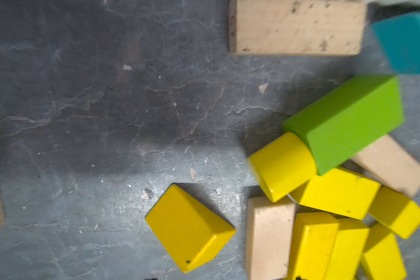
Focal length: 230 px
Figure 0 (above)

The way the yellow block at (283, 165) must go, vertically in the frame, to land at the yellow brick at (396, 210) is down.
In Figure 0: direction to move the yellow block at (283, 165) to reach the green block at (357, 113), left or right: right
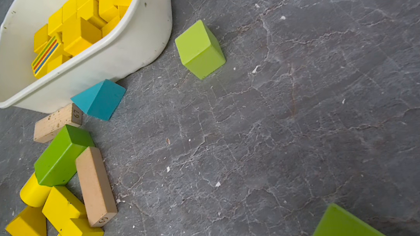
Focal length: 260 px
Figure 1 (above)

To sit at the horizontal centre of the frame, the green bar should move right.
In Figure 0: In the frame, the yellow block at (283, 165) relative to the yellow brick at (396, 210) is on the left.
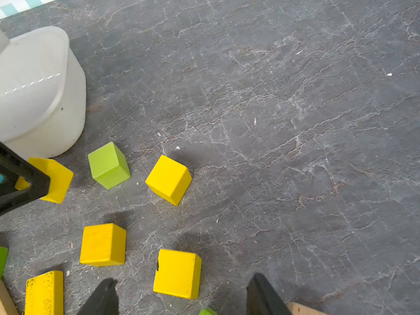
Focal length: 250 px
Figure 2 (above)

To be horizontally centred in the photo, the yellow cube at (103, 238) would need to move right.
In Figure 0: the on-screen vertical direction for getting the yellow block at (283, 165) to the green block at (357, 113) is up
